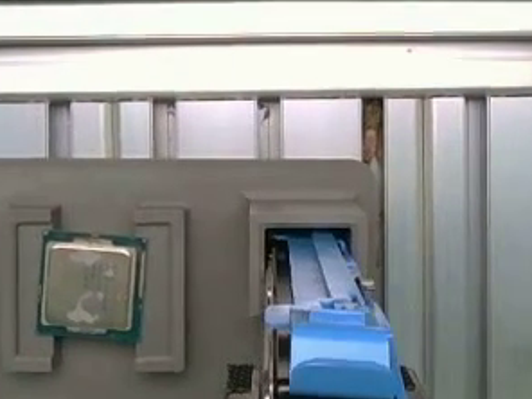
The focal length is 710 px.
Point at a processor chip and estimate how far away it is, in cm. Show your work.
Position in the image: (92, 272)
Opposite edges: (87, 334), (95, 235)
Apparent size = √((95 − 87)² + (334 − 235)²) = 99 px
True size ≈ 3.5 cm
Depth = focal length × true size ÷ apparent size = 710 × 3.5 ÷ 99 = 25.1 cm
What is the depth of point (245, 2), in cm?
27.0
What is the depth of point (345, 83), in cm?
27.2
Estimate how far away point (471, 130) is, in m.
0.274
